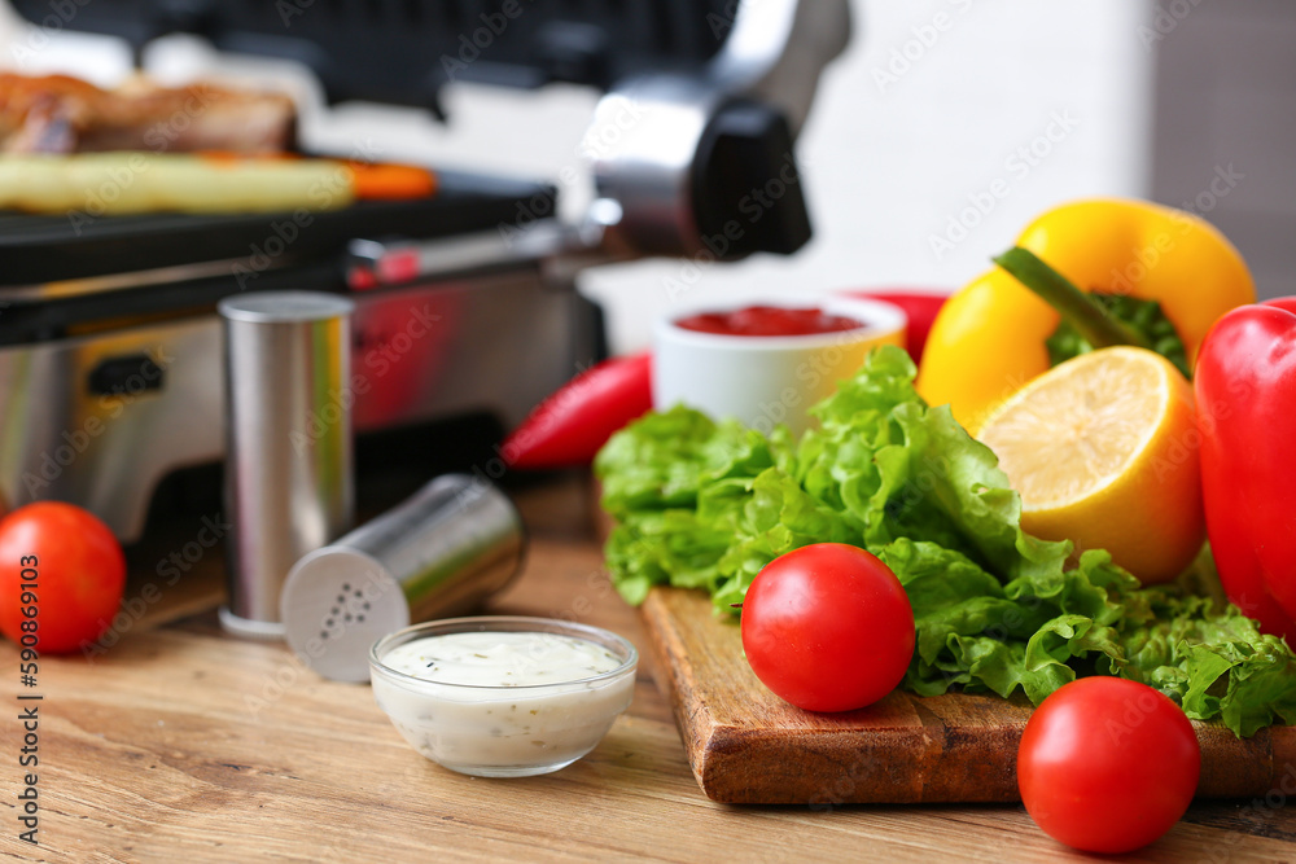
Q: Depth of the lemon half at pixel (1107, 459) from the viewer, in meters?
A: That's 0.539 m.
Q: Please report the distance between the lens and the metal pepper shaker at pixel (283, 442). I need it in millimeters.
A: The depth is 578 mm.
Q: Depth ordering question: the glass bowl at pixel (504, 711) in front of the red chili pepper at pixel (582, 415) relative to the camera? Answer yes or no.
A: yes
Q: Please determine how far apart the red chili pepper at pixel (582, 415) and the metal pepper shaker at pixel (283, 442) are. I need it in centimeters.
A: It's about 14.6 cm.
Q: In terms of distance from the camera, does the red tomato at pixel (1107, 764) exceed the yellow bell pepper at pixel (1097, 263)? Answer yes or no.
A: no
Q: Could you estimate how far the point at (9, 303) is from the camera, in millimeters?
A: Somewhere near 581 mm.
